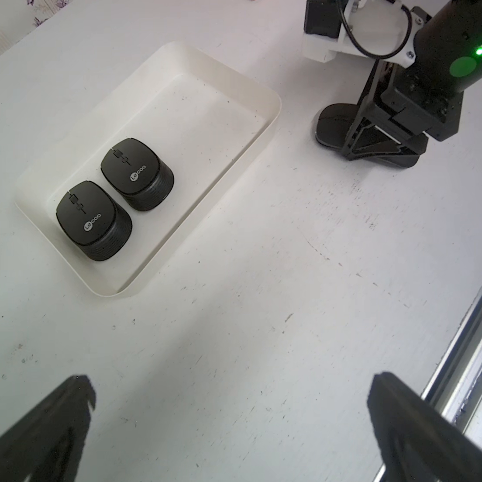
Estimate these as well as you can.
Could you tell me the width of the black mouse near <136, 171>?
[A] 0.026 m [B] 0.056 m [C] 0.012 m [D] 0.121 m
B
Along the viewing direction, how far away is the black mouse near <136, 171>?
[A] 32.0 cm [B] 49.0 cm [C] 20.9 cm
A
